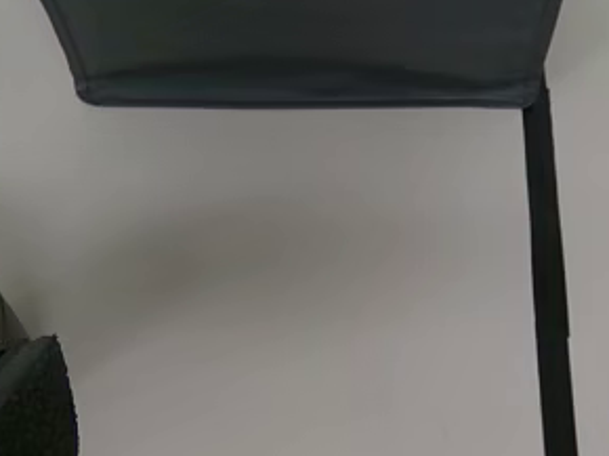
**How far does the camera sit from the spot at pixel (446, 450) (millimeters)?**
about 427 mm

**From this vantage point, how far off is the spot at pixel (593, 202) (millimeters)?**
about 497 mm

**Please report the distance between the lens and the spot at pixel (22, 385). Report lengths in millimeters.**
about 104 mm

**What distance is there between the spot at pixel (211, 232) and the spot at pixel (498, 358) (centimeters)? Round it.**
about 18 cm

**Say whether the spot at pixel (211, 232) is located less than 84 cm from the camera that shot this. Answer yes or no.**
yes

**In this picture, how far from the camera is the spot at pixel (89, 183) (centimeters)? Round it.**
about 53 cm

